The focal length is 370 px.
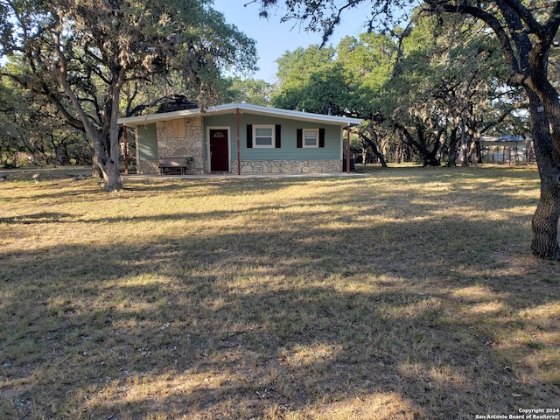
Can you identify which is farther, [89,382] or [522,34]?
[522,34]

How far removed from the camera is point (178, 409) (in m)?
2.00

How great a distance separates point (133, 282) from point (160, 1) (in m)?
8.05

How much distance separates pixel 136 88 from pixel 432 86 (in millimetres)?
14465

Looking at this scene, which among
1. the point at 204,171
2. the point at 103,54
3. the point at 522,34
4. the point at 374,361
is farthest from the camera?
the point at 204,171

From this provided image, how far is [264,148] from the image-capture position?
17.4m

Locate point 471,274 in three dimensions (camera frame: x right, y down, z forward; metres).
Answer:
(2.08, 0.70, 3.98)

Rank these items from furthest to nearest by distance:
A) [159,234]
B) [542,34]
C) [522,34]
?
1. [159,234]
2. [522,34]
3. [542,34]

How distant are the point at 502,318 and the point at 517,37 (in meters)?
3.32

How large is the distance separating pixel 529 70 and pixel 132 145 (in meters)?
30.4

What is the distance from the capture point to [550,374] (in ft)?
7.43

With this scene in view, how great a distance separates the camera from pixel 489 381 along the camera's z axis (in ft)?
7.29

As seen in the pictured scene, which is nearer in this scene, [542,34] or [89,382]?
[89,382]

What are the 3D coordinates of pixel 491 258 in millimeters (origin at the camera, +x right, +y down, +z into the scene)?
(2572, 591, 4445)

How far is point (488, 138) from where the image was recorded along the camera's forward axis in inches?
1505

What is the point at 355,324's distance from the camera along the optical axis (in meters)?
2.93

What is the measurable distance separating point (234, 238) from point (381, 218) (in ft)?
9.45

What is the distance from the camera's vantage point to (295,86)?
2292 cm

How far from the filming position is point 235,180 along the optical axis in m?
14.0

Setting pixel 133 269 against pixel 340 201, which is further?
pixel 340 201

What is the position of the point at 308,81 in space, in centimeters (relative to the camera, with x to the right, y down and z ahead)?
(170, -767, 2184)

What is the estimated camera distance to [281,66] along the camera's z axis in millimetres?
52594

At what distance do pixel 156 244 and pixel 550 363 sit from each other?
4.61 meters
